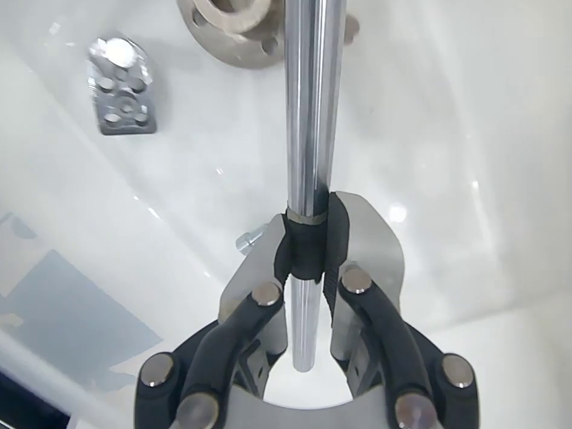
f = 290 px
the small perforated metal bracket near (122, 88) measured width: 1.1 in
object length the small perforated metal bracket near (122, 88): 1.7 in
